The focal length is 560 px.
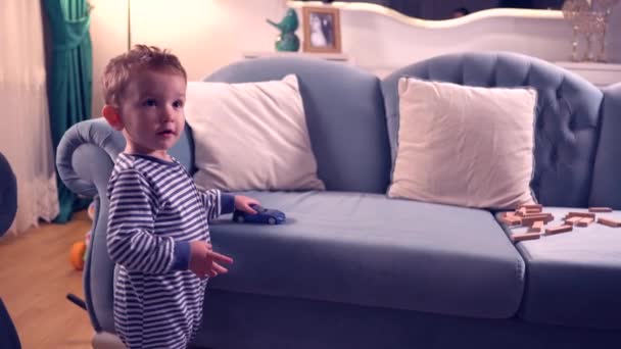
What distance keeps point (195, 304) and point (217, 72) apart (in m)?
1.20

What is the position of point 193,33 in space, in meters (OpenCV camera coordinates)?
(-0.68, -0.82, 3.23)

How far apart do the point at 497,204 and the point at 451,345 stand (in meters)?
0.58

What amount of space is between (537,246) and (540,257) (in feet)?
0.30

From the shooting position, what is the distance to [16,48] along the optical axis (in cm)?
273

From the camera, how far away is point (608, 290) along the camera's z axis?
1337 millimetres

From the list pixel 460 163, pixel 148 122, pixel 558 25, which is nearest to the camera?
pixel 148 122

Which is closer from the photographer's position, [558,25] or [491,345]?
[491,345]

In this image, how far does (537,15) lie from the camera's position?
289cm

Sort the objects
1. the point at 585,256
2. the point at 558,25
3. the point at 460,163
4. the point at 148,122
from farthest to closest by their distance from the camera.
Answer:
the point at 558,25, the point at 460,163, the point at 585,256, the point at 148,122

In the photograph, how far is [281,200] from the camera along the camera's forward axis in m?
1.78

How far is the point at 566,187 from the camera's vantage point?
1974 millimetres

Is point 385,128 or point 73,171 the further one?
point 385,128

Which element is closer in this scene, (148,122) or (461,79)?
(148,122)

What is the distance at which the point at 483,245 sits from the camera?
1.43 m

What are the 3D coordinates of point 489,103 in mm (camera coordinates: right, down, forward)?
(603, -239, 1870)

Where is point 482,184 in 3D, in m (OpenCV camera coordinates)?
(0.57, 0.03, 1.83)

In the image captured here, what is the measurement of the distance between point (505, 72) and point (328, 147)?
2.34ft

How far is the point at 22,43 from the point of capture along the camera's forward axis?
2.79 m

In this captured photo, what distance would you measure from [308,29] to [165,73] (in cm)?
188

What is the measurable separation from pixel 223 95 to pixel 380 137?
0.61 meters

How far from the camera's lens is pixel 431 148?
6.12 feet

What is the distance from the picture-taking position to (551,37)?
2961 mm
